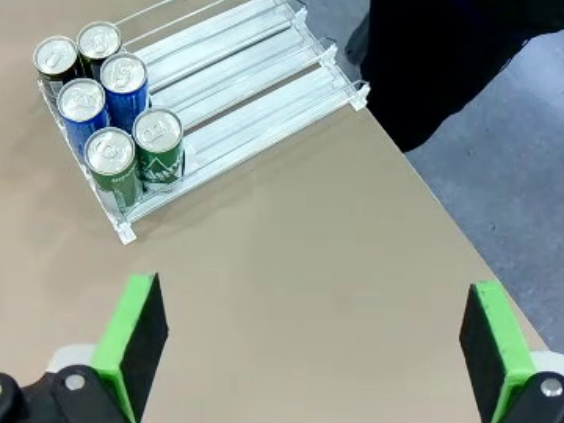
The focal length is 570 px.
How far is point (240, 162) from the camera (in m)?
0.72
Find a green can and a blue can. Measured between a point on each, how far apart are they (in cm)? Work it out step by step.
Green can: at (108, 152), depth ~ 54.4 cm
Blue can: at (122, 72), depth ~ 58.4 cm
Difference across the image ~ 8.5 cm
Depth difference = 58.4 - 54.4 = 4.0 cm
Straight-line distance = sqrt(difference across the image**2 + depth difference**2) = sqrt(8.5**2 + 4.0**2) = 9.4 cm
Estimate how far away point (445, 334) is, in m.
0.67
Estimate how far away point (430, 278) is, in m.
0.69
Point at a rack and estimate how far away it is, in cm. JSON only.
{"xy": [234, 58], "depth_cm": 77.8}
